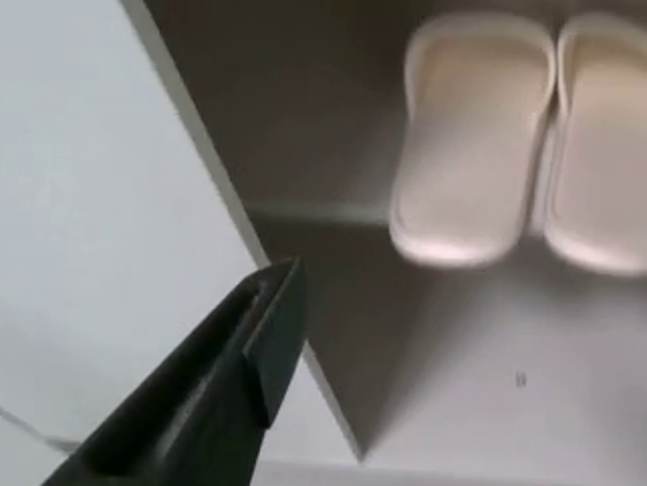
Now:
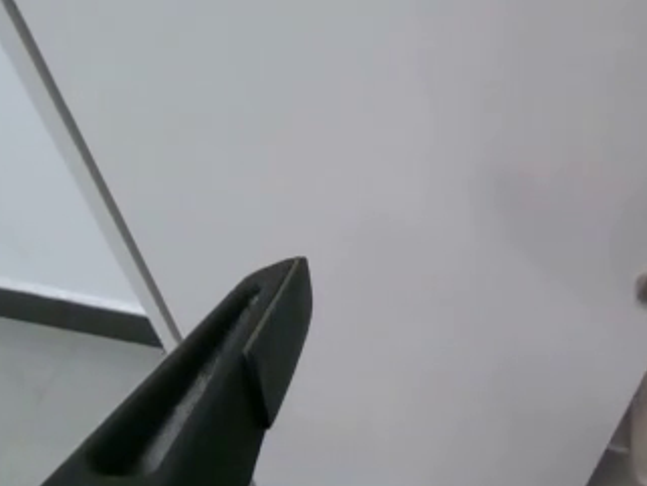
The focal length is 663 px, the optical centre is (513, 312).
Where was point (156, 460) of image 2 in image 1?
on the gripper
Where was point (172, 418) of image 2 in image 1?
on the gripper
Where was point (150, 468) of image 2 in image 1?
on the gripper
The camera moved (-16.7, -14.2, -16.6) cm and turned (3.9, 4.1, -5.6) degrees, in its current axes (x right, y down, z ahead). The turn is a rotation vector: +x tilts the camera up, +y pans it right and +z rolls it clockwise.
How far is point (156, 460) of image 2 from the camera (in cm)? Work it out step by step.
Same point in image 1: it moves with the camera, so can't triangulate
Estimated depth ≈ 8.0 cm
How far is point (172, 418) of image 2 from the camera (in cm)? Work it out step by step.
Same point in image 1: it moves with the camera, so can't triangulate
Estimated depth ≈ 8.5 cm
